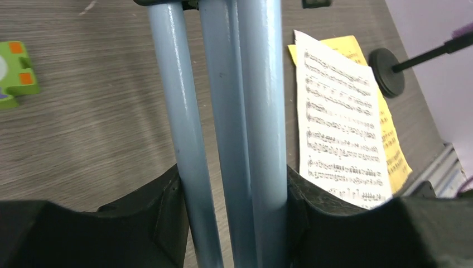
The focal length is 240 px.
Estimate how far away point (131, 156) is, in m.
0.221
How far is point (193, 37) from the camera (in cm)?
28.5
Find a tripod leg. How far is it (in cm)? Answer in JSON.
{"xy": [166, 13], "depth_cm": 8.8}
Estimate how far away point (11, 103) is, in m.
0.179
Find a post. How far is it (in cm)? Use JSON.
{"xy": [258, 11], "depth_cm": 7.3}
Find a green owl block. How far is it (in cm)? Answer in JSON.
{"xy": [18, 83], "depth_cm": 17.6}
